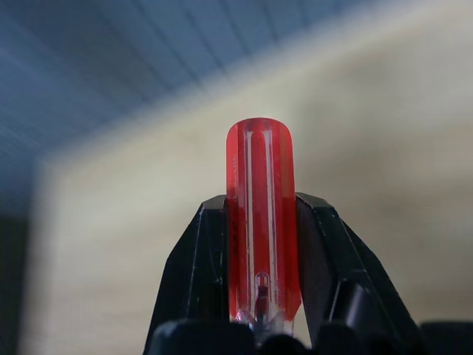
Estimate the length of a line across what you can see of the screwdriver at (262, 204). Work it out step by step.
True size ≈ 6.7 cm
Endpoints: (260, 117), (265, 327)
Size in pixels = √((265 - 260)² + (327 - 117)²) = 210 px
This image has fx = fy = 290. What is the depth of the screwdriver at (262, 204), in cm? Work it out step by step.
Distance = focal length · true size / size in pixels = 290 · 6.7 / 210 = 9.3 cm
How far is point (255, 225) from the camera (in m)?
0.091
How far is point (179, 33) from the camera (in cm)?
23.4
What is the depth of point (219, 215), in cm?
8.3
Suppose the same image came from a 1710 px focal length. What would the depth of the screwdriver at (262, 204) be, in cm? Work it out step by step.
Distance = focal length · true size / size in pixels = 1710 · 6.7 / 210 = 54.6 cm
